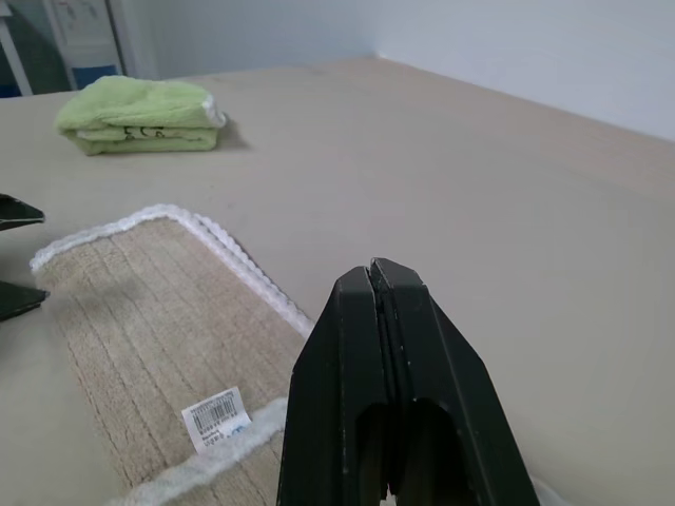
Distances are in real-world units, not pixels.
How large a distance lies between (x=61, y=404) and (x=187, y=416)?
0.062 m

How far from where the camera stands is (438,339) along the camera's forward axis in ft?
0.219

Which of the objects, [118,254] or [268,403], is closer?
[268,403]

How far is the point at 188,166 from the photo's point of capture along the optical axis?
1.371ft

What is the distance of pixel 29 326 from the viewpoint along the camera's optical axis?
0.751 feet

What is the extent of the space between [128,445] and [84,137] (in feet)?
1.157

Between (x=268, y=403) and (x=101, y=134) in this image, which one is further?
(x=101, y=134)

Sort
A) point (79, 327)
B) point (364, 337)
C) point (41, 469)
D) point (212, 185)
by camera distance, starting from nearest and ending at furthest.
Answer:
point (364, 337), point (41, 469), point (79, 327), point (212, 185)

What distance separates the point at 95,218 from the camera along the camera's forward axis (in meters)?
0.320

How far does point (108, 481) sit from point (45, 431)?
0.042 meters

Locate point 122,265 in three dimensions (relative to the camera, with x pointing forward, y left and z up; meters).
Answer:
(0.271, 0.140, -0.010)

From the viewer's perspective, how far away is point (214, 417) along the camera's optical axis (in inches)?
7.18

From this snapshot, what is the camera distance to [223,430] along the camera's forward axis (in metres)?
0.178

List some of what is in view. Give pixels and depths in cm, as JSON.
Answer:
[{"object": "white label", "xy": [216, 415], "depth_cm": 18.3}]

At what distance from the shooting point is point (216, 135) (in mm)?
491

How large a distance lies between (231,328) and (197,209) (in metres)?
0.147

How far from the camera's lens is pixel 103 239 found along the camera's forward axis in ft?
0.967

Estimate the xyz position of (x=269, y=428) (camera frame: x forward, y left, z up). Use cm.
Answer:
(17.9, 2.9, -7.7)
